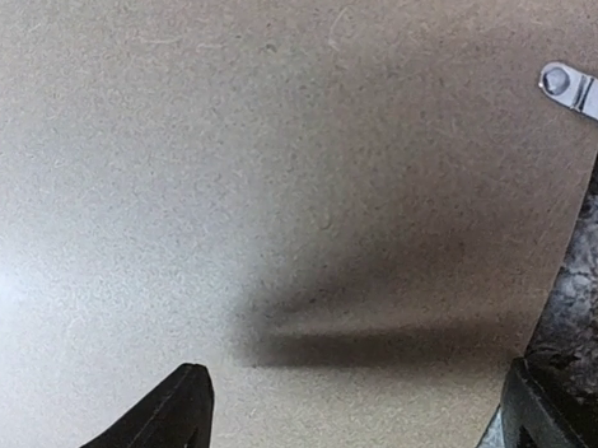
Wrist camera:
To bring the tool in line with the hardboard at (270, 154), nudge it left.
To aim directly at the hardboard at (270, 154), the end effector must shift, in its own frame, up.
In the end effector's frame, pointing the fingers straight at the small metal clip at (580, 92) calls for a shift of 5 centimeters to the right and 7 centimeters up.
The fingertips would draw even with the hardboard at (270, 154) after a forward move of 3 centimeters.
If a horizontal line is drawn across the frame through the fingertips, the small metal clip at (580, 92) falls above it.
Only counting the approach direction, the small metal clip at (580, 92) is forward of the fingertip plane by 2 centimeters.
